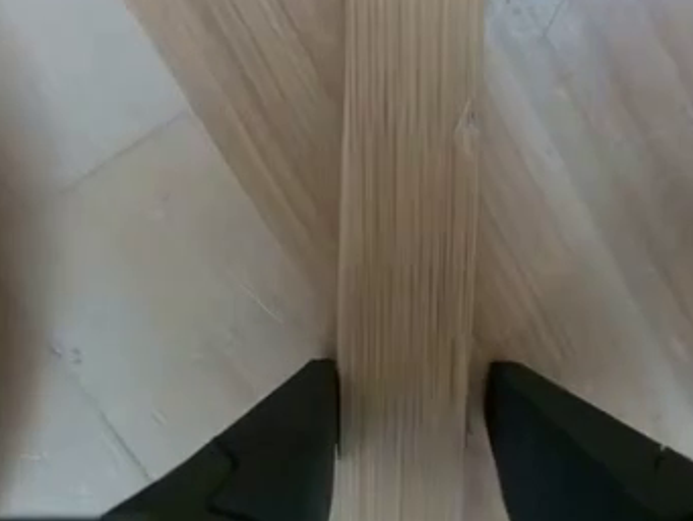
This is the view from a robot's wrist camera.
What's the distance to the spot at pixel (208, 359) from the camera position? No need to be exact.
=> 0.09m
Estimate how far from the lens the spot at pixel (200, 369) is. No need to be exact.
=> 0.09m
So how far is the spot at pixel (104, 320) from the spot at pixel (521, 515)? No need to be exact.
=> 0.06m
Depth of the spot at pixel (651, 106) from the viewer? No need to be exact.
=> 0.08m
the camera and the spot at pixel (104, 320) more than 0.1m apart? Answer yes or no.
=> No
Quick one: depth of the spot at pixel (521, 515)? No need to be exact.
=> 0.09m
